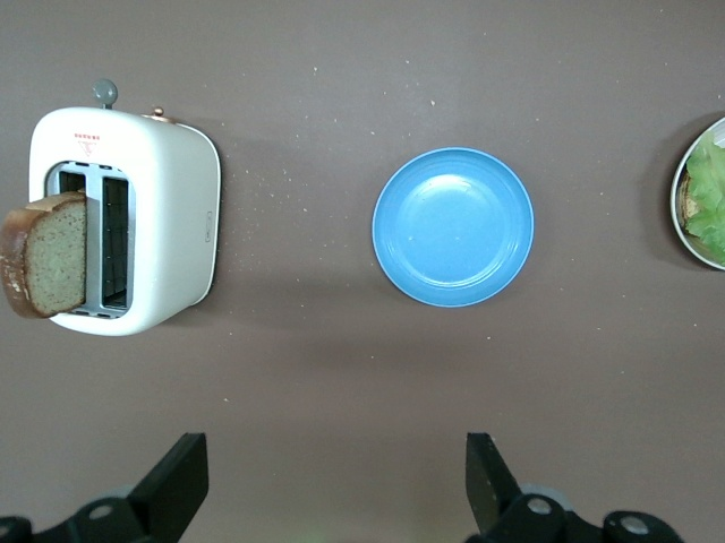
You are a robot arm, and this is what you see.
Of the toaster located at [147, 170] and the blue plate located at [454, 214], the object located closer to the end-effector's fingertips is the toaster.
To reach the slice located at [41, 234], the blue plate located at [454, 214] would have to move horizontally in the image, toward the left.
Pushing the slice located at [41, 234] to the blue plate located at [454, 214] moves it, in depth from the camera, farther
